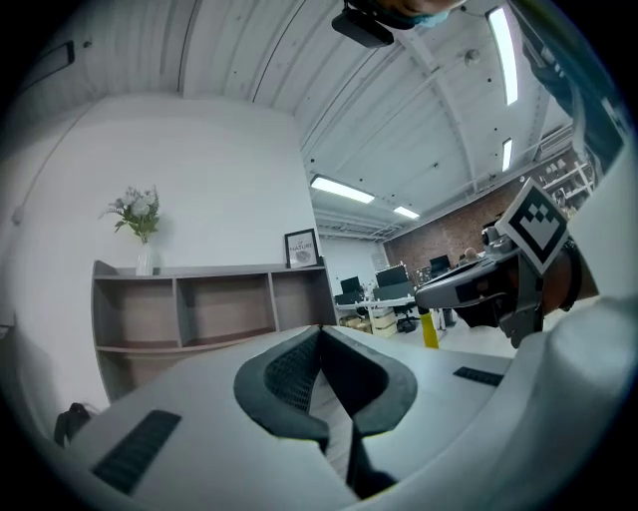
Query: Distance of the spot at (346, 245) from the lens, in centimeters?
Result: Roughly 486.1 centimeters.
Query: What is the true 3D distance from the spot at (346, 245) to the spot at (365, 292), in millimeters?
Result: 2037 millimeters or so.
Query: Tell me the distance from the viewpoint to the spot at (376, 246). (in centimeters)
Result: Estimated at 556.4 centimeters.
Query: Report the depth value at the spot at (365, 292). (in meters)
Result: The spot at (365, 292) sits about 3.187 meters away.
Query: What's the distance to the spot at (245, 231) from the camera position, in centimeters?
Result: Depth: 65.7 centimeters.
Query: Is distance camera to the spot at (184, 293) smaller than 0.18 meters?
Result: No
